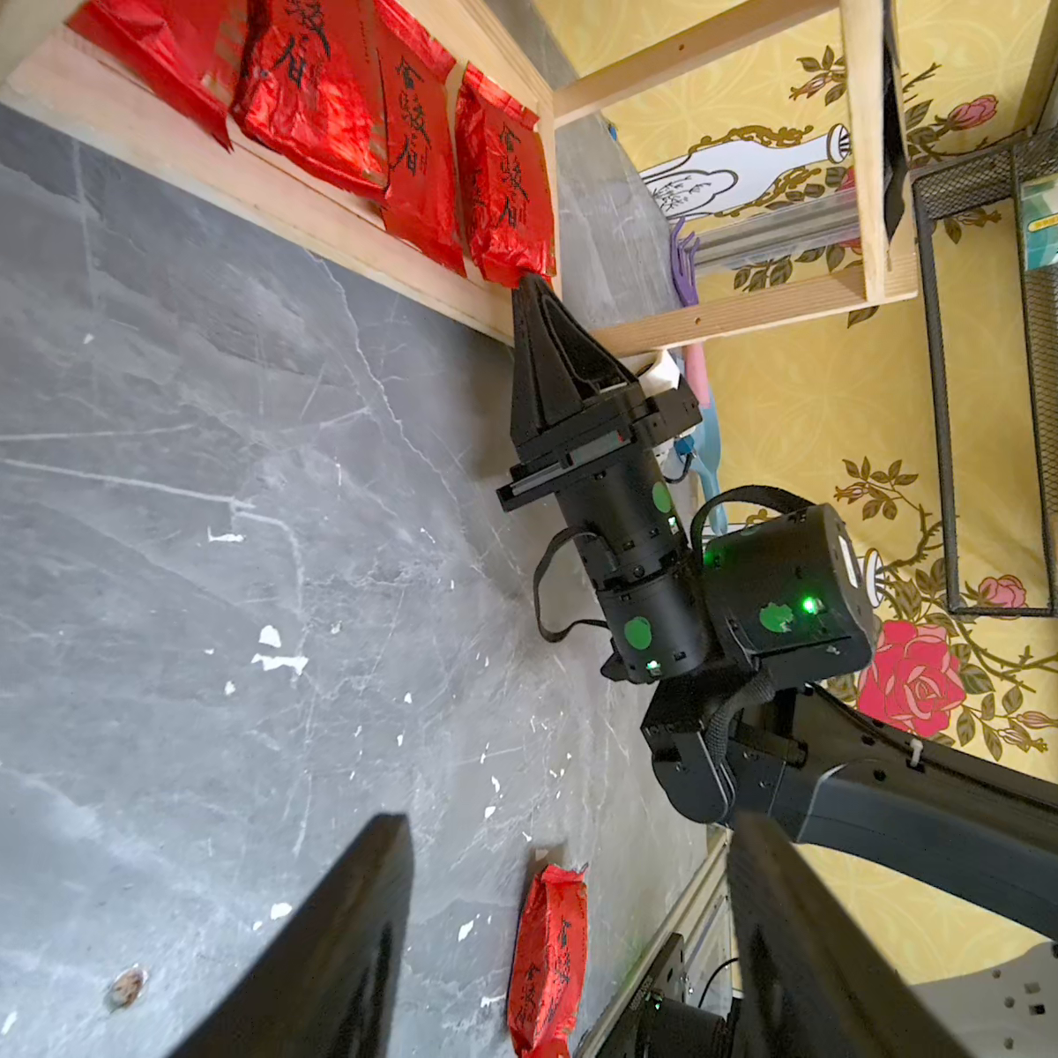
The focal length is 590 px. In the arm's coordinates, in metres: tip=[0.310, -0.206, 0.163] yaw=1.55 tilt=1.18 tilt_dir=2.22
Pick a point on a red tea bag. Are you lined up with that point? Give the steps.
Red tea bag: at (312, 104)
Going straight down, the gripper lands at: (69, 744)
Error right in the picture ≈ 0.033 m
Error up in the picture ≈ 0.199 m
Picture right, in the arm's axes = (cos(yaw), sin(yaw)) = (cos(1.55), sin(1.55)) = (0.021, 1.000)
Picture up, in the arm's axes = (-sin(yaw), cos(yaw)) = (-1.000, 0.021)
Move = error right × picture right + error up × picture up = 0.033 × (0.021, 1.000) + 0.199 × (-1.000, 0.021) = (-0.198, 0.037) m
Goal = tip + move = (0.310, -0.206) + (-0.198, 0.037) = (0.112, -0.169) m
Distance to move = √((-0.198)² + 0.037²) = 0.201 m
Lined up (within 0.02 m)? 0.201 ≥ 0.02, so no
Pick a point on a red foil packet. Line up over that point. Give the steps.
Red foil packet: at (500, 148)
Going straight down, the gripper lands at: (69, 744)
Error right in the picture ≈ 0.136 m
Error up in the picture ≈ 0.251 m
Picture right, in the arm's axes = (cos(yaw), sin(yaw)) = (cos(1.55), sin(1.55)) = (0.021, 1.000)
Picture up, in the arm's axes = (-sin(yaw), cos(yaw)) = (-1.000, 0.021)
Move = error right × picture right + error up × picture up = 0.136 × (0.021, 1.000) + 0.251 × (-1.000, 0.021) = (-0.248, 0.141) m
Goal = tip + move = (0.310, -0.206) + (-0.248, 0.141) = (0.062, -0.065) m
Distance to move = √((-0.248)² + 0.141²) = 0.285 m
Lined up to begin with (within 0.02 m)? 0.285 ≥ 0.02, so no
